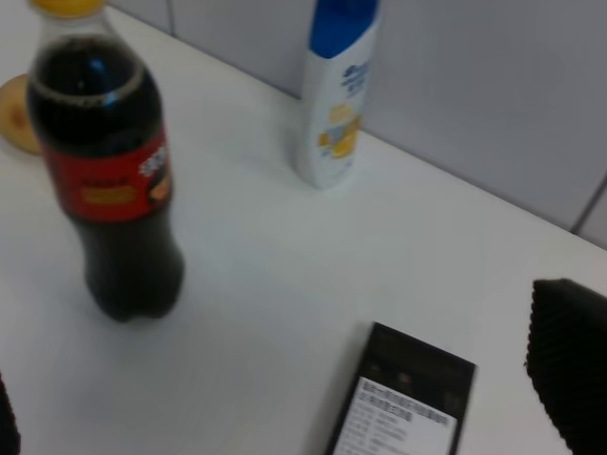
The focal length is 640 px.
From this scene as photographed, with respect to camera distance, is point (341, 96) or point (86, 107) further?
point (341, 96)

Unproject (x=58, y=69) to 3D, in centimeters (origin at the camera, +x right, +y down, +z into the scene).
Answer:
(-11.3, -7.3, 29.8)

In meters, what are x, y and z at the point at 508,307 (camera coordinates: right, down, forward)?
(0.159, 0.062, 0.500)

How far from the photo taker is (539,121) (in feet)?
1.617

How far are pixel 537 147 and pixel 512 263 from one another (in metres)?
0.096

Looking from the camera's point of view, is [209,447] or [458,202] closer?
[209,447]

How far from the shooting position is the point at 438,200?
57.0 cm

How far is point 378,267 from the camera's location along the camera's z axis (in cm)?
51.2

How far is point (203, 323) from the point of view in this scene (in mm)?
459

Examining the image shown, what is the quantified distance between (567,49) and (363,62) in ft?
0.455

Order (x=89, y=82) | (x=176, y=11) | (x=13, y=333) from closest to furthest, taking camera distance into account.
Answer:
1. (x=89, y=82)
2. (x=13, y=333)
3. (x=176, y=11)

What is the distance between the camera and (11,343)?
1.417ft

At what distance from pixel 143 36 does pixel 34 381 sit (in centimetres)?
39.4

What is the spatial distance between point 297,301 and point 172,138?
20.1cm

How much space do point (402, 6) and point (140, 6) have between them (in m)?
0.310

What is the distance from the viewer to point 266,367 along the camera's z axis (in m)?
0.443

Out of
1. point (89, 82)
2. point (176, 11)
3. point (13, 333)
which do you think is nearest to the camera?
point (89, 82)

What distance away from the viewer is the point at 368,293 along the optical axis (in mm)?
494

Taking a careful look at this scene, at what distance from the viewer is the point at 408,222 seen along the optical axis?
548 mm

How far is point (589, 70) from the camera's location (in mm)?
442

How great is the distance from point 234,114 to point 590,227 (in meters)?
0.331

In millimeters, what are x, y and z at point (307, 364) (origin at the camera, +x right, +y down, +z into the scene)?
(3, 95, 448)

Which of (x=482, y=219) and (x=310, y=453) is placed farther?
(x=482, y=219)
